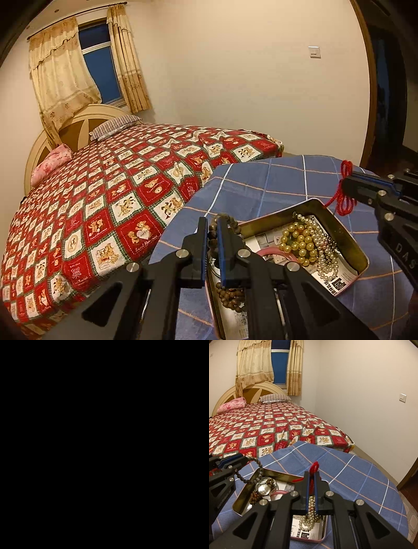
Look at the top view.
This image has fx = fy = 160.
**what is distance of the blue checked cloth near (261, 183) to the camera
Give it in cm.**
33.4

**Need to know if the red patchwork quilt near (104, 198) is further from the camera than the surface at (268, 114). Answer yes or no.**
no

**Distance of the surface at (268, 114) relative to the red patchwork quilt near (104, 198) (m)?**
1.401

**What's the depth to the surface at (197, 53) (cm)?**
141.0

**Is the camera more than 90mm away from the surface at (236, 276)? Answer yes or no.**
no

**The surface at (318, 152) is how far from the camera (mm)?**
1127

